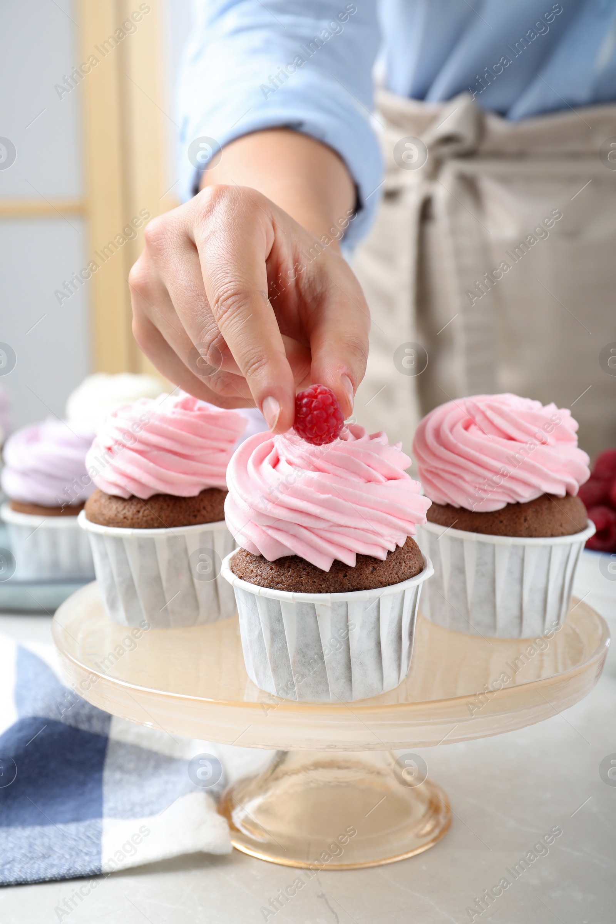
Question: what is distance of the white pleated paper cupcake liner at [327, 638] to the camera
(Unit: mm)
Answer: About 449 millimeters

